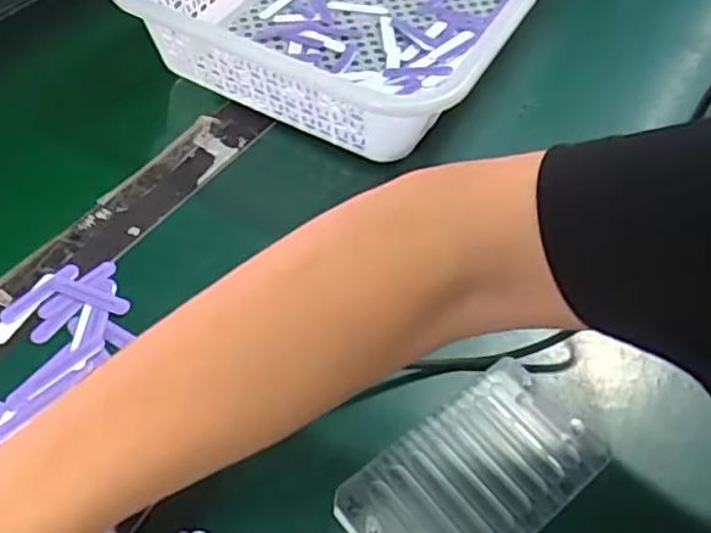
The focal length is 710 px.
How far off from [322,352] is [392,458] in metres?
0.13

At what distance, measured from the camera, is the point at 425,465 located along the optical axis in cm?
35.8

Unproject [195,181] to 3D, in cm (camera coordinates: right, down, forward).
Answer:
(-10.9, -5.7, 47.0)

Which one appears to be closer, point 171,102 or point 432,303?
point 432,303

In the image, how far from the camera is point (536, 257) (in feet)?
0.84

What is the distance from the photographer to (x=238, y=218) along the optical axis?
460 mm

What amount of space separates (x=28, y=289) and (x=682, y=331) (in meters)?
0.34

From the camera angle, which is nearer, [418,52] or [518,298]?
[518,298]

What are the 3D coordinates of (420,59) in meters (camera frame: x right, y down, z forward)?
(0.051, -0.165, 0.557)

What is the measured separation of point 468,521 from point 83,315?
0.761 feet

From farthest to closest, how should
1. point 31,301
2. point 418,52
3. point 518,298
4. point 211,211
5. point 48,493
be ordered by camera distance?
point 418,52, point 211,211, point 31,301, point 518,298, point 48,493

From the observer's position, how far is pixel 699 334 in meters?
0.28

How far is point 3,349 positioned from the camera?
0.38 m

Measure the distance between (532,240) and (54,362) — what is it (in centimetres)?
26.3

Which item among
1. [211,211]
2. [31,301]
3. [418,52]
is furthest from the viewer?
[418,52]

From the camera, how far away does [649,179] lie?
10.47 inches

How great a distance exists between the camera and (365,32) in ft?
1.91

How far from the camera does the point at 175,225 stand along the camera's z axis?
1.468 ft

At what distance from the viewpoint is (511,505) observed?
1.144ft

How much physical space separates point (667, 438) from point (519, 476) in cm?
8.2

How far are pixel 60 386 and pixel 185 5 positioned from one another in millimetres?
326

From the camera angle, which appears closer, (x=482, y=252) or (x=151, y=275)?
(x=482, y=252)

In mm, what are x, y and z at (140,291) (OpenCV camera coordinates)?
(-129, 15, 416)
